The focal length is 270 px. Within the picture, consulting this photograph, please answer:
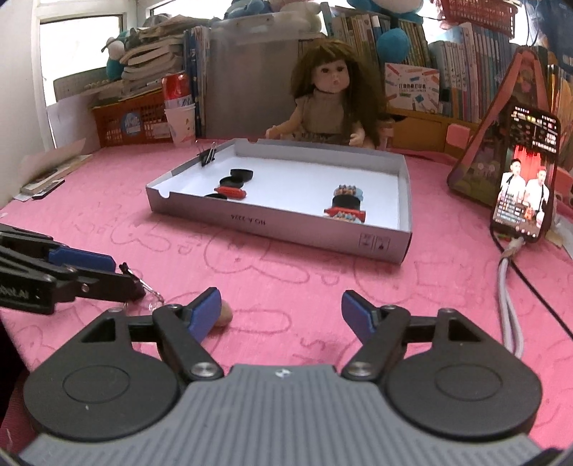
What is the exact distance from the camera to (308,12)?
0.470 meters

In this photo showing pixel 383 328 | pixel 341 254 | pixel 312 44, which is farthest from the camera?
pixel 312 44

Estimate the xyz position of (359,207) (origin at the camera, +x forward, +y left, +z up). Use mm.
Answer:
(301, -87, 26)

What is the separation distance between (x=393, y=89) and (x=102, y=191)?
23.35 inches

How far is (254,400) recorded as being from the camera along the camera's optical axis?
4.7cm

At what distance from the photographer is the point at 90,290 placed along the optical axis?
5.16 inches

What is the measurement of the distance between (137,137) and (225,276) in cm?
67.7

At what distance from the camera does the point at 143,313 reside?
0.184m

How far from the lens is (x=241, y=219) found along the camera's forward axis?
10.41 inches

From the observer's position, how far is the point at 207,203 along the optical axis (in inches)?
10.63

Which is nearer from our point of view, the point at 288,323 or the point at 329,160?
the point at 288,323

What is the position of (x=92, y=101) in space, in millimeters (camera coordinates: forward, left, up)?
(647, 642, 429)

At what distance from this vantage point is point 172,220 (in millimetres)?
297

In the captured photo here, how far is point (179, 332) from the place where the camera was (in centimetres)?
7.3

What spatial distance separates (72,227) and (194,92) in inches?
17.59

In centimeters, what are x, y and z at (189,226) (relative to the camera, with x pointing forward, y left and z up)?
(28.6, 10.5, 0.3)

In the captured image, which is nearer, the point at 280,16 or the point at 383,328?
the point at 383,328

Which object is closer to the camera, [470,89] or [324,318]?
[324,318]

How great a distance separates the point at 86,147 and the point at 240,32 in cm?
62.2

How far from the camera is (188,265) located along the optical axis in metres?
0.233

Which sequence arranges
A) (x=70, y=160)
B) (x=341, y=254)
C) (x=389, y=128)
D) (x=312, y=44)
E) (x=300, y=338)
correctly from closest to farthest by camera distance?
(x=300, y=338), (x=341, y=254), (x=312, y=44), (x=389, y=128), (x=70, y=160)

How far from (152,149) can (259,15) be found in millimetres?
422

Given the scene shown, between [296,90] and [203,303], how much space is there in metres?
0.468
